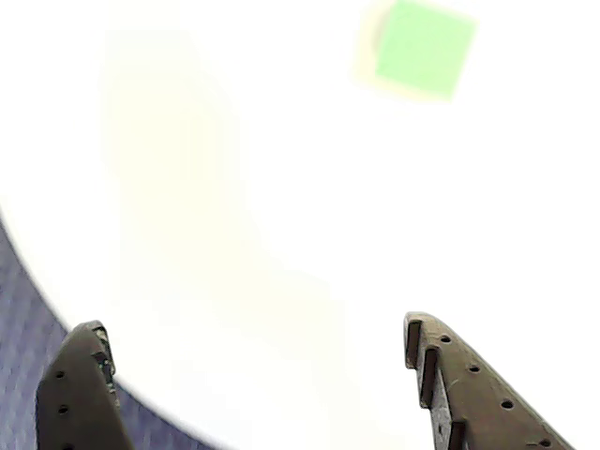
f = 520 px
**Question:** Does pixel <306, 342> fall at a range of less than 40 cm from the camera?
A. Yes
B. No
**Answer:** A. Yes

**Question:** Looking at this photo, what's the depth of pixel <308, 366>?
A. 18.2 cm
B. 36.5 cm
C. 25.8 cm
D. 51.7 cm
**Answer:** A. 18.2 cm

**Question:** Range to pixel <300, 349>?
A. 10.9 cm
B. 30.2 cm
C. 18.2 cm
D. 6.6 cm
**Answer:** C. 18.2 cm

